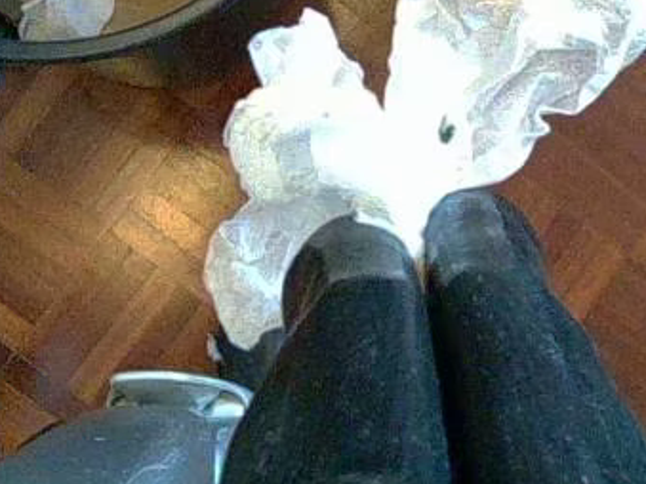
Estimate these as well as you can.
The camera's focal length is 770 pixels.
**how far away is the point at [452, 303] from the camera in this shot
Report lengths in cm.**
7.3 centimetres

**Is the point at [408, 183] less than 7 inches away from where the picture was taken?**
yes

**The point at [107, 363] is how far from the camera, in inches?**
26.0 inches

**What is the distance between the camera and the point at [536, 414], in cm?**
5.8 centimetres

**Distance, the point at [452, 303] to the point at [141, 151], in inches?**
23.8 inches

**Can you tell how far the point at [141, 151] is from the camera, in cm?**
65.0 centimetres

